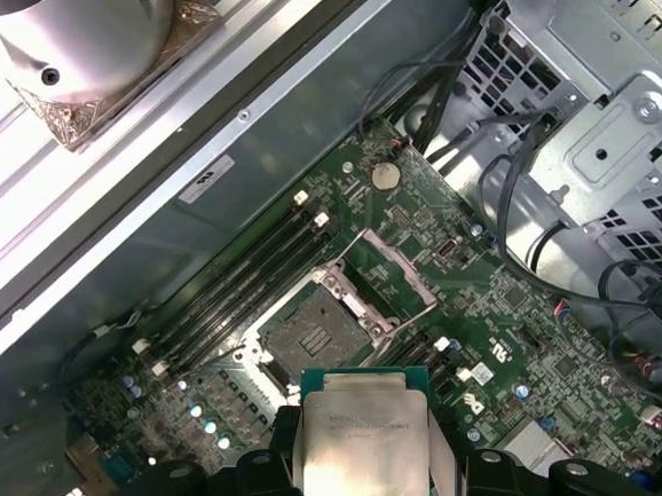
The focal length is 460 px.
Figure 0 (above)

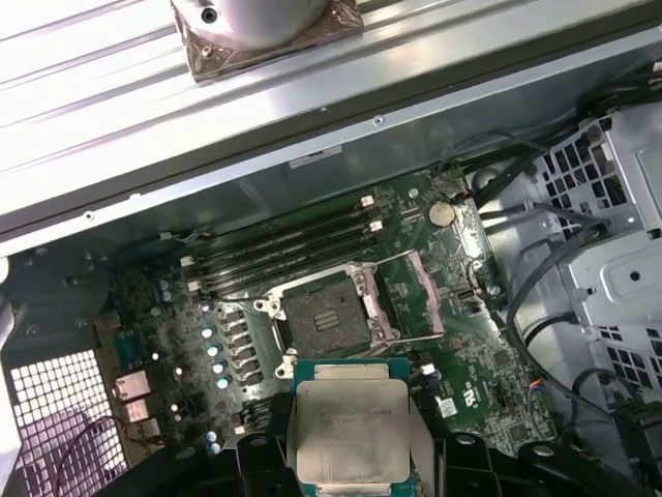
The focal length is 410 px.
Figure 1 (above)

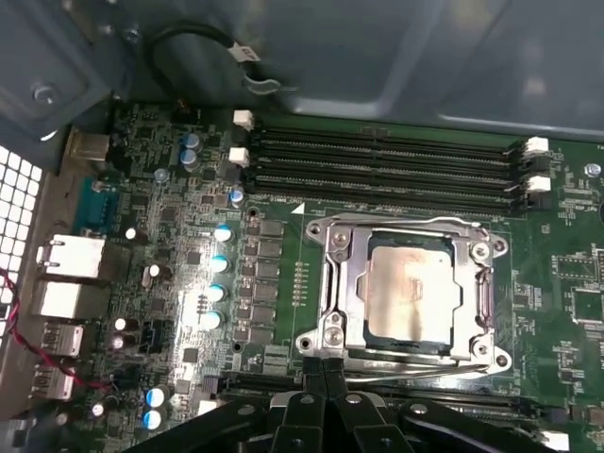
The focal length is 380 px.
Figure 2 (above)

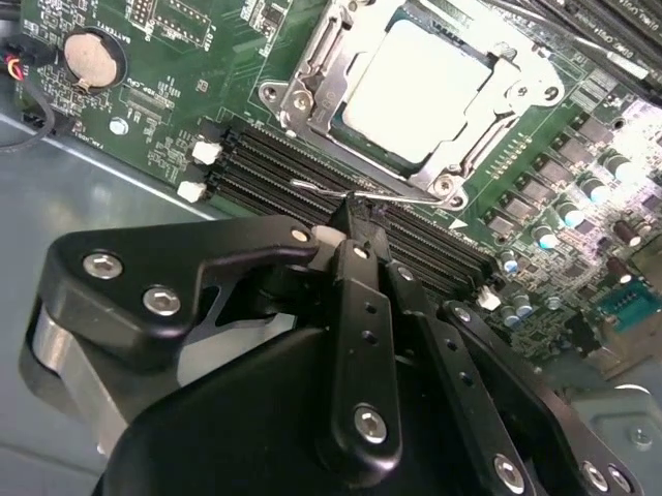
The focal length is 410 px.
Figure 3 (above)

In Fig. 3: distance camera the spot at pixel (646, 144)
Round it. 16 centimetres.
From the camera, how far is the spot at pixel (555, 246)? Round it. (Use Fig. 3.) 20 centimetres.
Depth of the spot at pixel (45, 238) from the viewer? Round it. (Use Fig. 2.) 16 centimetres.
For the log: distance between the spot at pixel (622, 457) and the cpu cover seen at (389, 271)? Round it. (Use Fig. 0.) 20 centimetres.
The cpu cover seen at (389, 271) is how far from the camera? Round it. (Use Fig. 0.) 32 centimetres.
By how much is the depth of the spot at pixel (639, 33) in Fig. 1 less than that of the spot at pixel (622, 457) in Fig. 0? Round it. 11 centimetres.
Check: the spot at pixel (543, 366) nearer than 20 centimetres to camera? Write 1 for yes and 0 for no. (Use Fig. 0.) 0
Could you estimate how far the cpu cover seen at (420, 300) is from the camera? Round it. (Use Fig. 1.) 33 centimetres.
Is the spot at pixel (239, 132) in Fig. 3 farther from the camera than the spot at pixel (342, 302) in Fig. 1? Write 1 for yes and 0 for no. 0
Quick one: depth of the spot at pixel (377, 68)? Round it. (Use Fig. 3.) 15 centimetres.
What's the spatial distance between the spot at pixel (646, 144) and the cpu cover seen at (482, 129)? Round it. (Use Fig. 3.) 7 centimetres.
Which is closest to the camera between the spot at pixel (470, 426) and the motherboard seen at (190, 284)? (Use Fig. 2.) The spot at pixel (470, 426).
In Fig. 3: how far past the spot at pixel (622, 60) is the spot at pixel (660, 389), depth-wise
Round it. 4 centimetres.
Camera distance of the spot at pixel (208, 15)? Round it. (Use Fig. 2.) 14 centimetres.
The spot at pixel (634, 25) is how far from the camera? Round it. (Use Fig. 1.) 19 centimetres.
